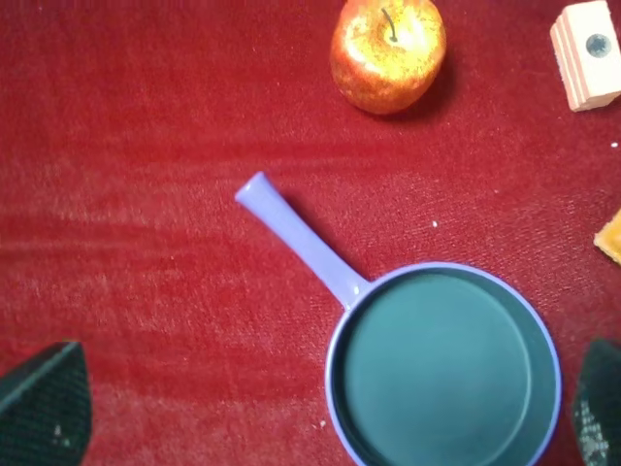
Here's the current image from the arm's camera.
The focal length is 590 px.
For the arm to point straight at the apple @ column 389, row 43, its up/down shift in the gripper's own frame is four centimetres up.
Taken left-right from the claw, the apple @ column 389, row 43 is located four centimetres to the right.
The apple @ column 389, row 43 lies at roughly thirty-seven centimetres from the camera.
